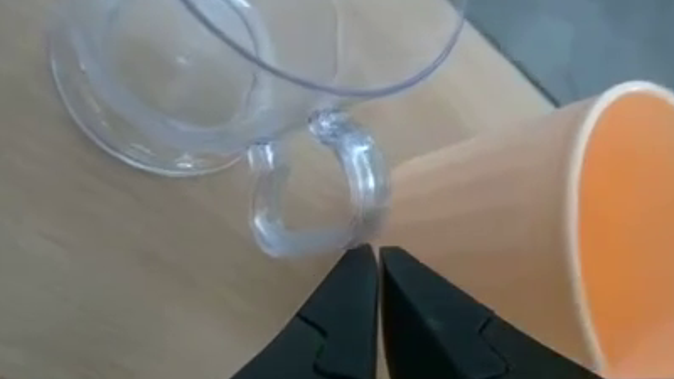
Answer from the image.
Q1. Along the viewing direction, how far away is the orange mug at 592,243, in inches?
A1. Approximately 6.3 in

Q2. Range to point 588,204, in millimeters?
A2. Approximately 155 mm

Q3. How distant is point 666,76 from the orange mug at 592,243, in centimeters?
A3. Approximately 275.5 cm

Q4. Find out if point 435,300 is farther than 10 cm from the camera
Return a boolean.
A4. False

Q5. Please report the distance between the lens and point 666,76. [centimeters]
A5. Approximately 246.2 cm

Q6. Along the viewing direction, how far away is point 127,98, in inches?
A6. Approximately 5.9 in

